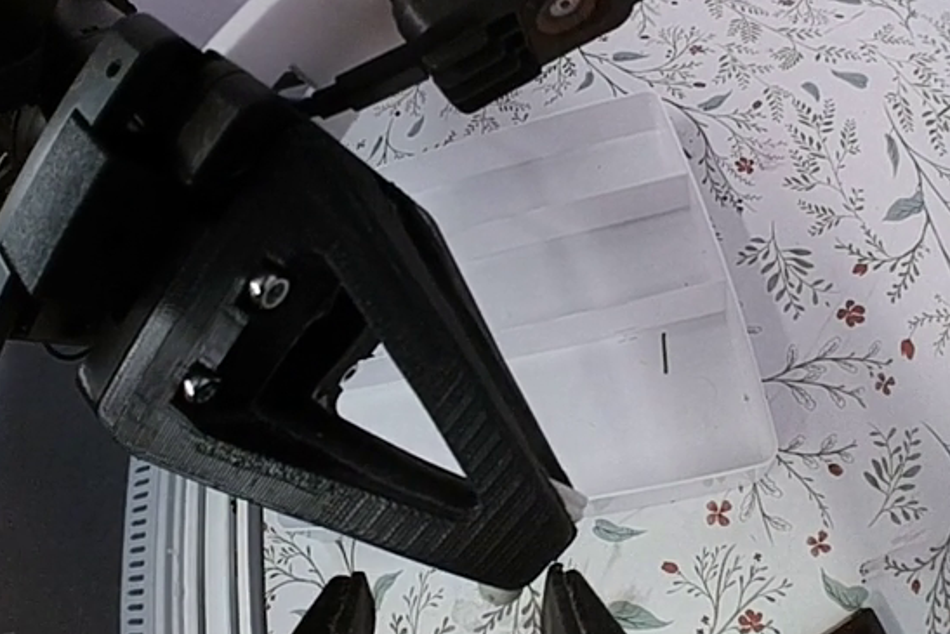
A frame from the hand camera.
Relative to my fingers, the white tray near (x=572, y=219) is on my right.
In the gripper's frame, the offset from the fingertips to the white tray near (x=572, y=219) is 8.1 cm right, 2.7 cm down and 29.3 cm forward.
